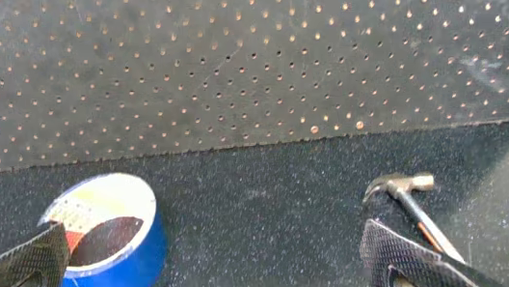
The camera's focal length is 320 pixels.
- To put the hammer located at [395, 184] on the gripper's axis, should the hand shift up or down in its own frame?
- down
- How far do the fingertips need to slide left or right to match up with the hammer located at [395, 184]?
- right: 156 mm
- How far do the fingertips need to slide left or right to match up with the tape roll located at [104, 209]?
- left: 99 mm
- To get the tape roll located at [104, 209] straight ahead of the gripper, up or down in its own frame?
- down
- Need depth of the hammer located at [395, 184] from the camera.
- about 277 mm
